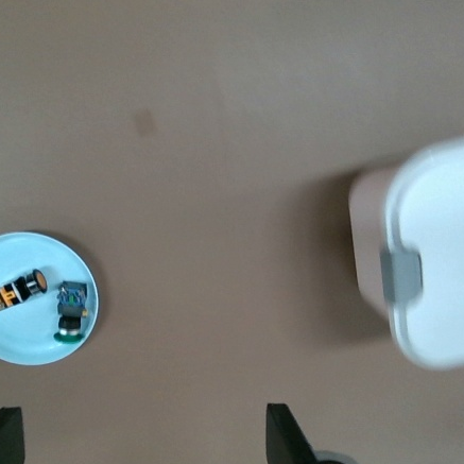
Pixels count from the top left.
Query: Shift needed to aim at the white lidded box at (450, 264), excluding any forward motion? Roughly is fine.
Result: right 30 cm, up 3 cm
Query: Is the orange switch at (19, 290) on the left or right of the gripper as seen in the photo?
Result: left
Query: Give me the fingertip distance to the small blue-and-green-topped component at (74, 309). Roughly is fine.
Result: about 39 cm
Query: How far does the hand need to go straight ahead to be even with the orange switch at (19, 290)? Roughly is fine.
Result: about 36 cm
